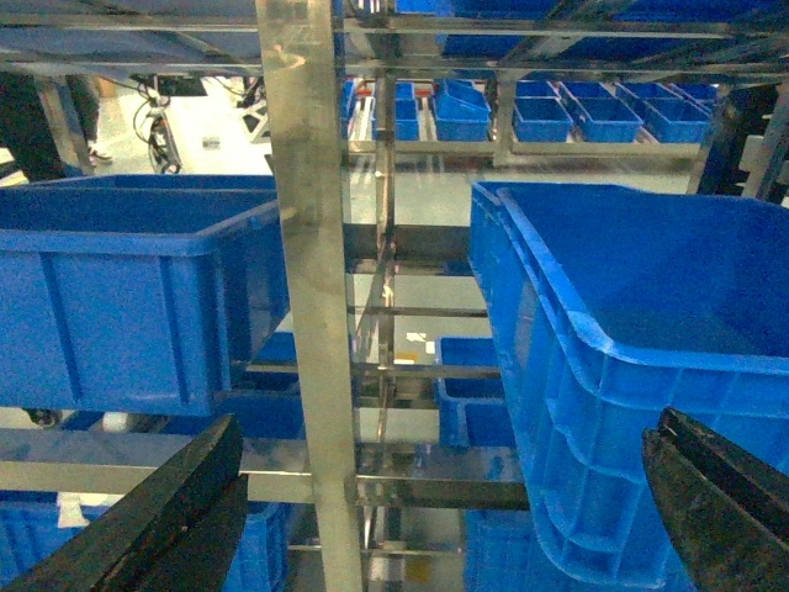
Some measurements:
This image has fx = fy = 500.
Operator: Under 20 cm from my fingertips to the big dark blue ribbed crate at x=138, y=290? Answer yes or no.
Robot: no
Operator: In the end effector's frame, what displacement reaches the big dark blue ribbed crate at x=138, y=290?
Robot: left: 23.5 cm, down: 13.4 cm, forward: 29.8 cm
